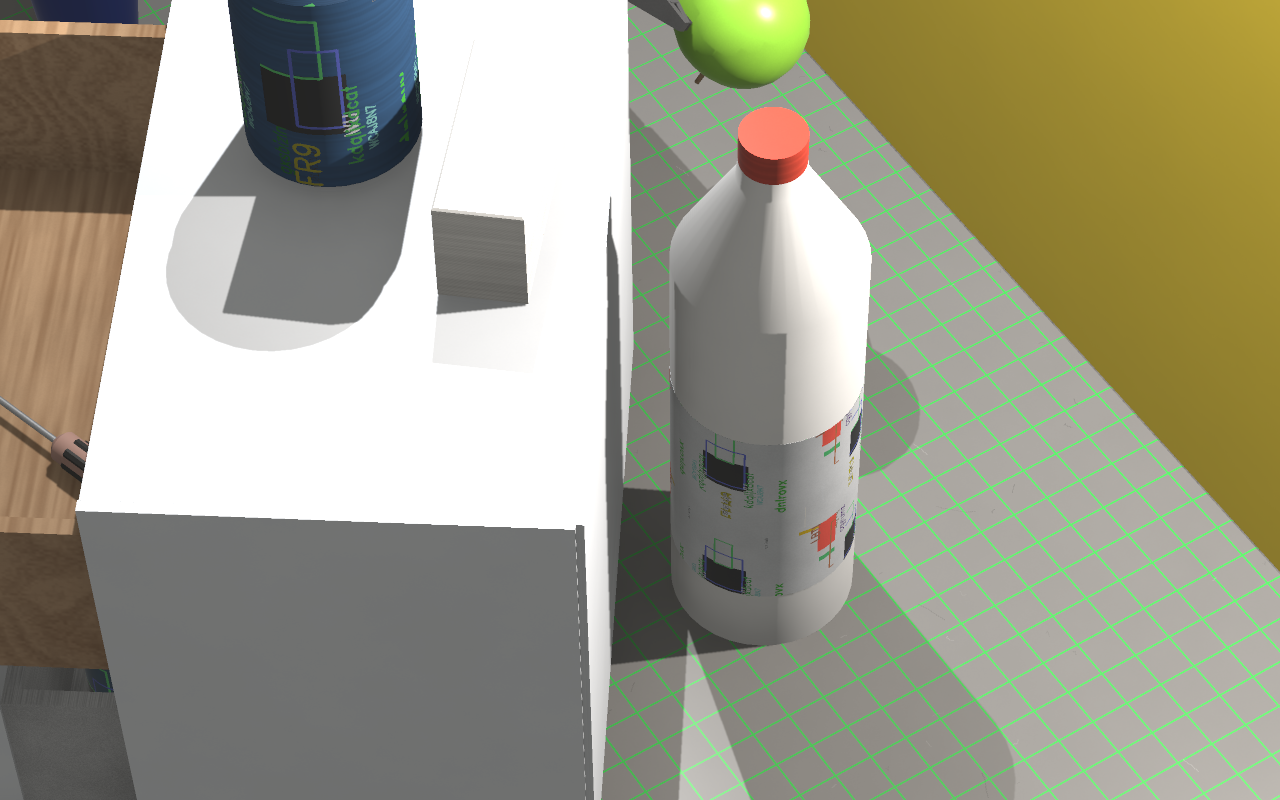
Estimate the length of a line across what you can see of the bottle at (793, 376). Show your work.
True size ≈ 8.6 cm
Endpoints: (670, 376), (864, 376)
Apparent size = 864 - 670 = 194 px
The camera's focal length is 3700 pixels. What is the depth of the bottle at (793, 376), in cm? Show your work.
Distance from the camera = focal length · true size / apparent size = 3700 · 8.6 / 194 = 164.0 cm
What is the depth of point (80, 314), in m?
1.718
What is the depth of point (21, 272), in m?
1.735
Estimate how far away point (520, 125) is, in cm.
154.6
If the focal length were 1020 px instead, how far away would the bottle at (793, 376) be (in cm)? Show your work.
Distance from the camera = focal length · true size / apparent size = 1020 · 8.6 / 194 = 45.2 cm
